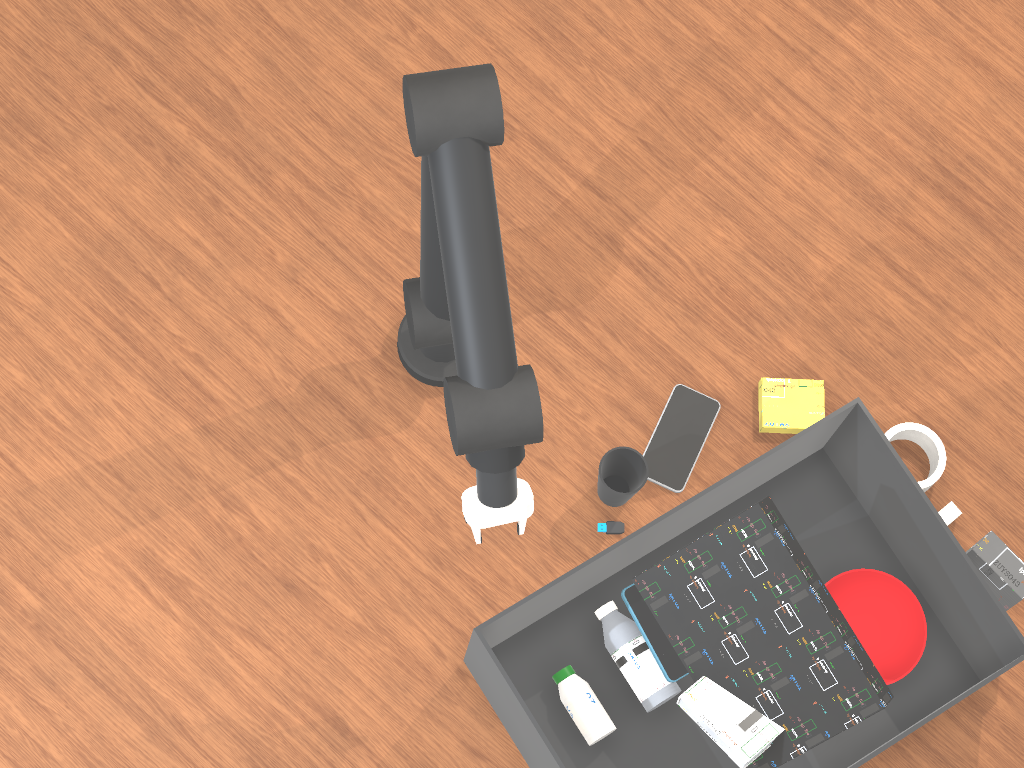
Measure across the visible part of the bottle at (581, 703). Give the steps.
Actual size ~ 10.6 cm
Opposite edges: (560, 670), (603, 737)
Apparent size = sqrt((603 - 560)**2 + (737 - 670)**2) = 80 px
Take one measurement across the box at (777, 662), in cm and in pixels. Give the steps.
Actual size ~ 30.2 cm
Opposite edges: (701, 537), (825, 740)
Apparent size = sqrt((825 - 701)**2 + (740 - 537)**2) = 238 px
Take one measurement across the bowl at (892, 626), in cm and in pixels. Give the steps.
Actual size ~ 15.1 cm
Opposite edges: (857, 569), (916, 664)
Apparent size = sqrt((916 - 857)**2 + (664 - 569)**2) = 112 px
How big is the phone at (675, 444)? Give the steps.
Actual size ~ 14.8 cm
Opposite edges: (657, 484), (699, 392)
Apparent size = sqrt((699 - 657)**2 + (484 - 392)**2) = 101 px
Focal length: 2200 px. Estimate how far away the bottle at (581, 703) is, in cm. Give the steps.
Distance = focal length * actual size / apparent size = 2200 * 10.6 / 80 = 291.5 cm
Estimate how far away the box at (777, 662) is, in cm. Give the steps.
Distance = focal length * actual size / apparent size = 2200 * 30.2 / 238 = 279.2 cm
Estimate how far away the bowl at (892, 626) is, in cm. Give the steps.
Distance = focal length * actual size / apparent size = 2200 * 15.1 / 112 = 296.6 cm
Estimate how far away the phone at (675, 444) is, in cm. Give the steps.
Distance = focal length * actual size / apparent size = 2200 * 14.8 / 101 = 322.4 cm
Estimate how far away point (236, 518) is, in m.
3.016
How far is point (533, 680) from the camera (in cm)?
297.8
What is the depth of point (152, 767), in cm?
290.5
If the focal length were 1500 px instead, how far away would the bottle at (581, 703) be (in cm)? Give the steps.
Distance = focal length * actual size / apparent size = 1500 * 10.6 / 80 = 198.8 cm
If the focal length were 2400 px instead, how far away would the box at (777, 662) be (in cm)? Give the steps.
Distance = focal length * actual size / apparent size = 2400 * 30.2 / 238 = 304.5 cm
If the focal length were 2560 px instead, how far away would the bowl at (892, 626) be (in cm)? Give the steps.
Distance = focal length * actual size / apparent size = 2560 * 15.1 / 112 = 345.1 cm
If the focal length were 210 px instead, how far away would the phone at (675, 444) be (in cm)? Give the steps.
Distance = focal length * actual size / apparent size = 210 * 14.8 / 101 = 30.8 cm
